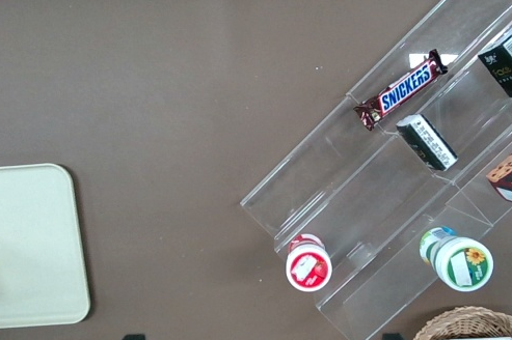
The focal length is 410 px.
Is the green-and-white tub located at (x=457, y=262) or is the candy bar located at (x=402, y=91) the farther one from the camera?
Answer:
candy bar
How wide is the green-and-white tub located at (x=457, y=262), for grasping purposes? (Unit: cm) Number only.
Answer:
4.6
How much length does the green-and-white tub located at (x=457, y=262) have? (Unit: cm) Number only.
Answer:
8.1
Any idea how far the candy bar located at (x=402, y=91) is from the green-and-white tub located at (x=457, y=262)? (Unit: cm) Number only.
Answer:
24.1
